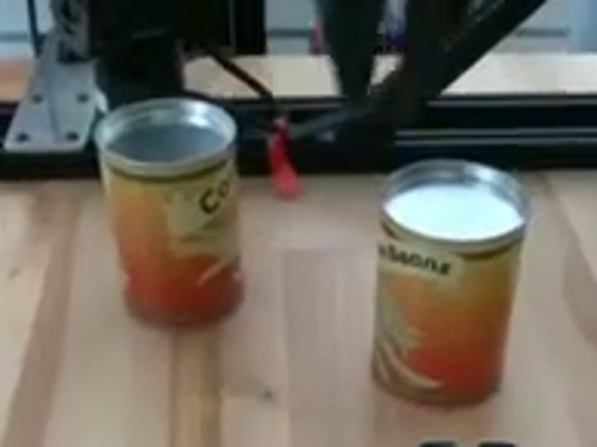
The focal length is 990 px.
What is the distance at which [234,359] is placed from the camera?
50.0 cm

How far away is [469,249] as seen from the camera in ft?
1.377

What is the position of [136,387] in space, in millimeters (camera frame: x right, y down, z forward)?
(-78, 80, 485)

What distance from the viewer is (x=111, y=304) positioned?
0.539 metres

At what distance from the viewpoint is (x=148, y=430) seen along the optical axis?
46.1cm

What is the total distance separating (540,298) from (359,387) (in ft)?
0.415

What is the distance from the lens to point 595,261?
22.49 inches

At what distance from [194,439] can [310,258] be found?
0.154m

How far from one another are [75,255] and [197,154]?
0.134m

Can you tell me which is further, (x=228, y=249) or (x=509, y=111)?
(x=509, y=111)

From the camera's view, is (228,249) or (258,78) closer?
(228,249)

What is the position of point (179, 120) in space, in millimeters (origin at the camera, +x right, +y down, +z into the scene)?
(-58, -50, 506)

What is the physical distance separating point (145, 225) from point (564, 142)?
11.95 inches

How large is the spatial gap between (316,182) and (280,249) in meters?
0.078

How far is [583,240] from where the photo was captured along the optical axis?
0.590m

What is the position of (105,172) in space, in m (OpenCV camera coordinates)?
(-0.091, -0.023, 0.489)

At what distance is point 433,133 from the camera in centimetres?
66.2

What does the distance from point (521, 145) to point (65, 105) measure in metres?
0.301

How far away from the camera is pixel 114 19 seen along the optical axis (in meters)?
0.576

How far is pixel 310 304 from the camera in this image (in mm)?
538
